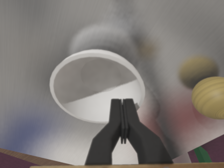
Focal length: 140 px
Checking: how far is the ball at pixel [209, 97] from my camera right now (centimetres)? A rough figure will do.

It's 11 centimetres away.

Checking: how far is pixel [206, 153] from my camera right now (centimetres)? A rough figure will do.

It's 196 centimetres away.

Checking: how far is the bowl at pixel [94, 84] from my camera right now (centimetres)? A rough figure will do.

It's 14 centimetres away.

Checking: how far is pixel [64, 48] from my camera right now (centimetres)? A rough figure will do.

It's 12 centimetres away.

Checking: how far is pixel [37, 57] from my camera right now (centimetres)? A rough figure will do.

It's 13 centimetres away.

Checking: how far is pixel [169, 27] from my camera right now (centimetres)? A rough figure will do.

It's 11 centimetres away.

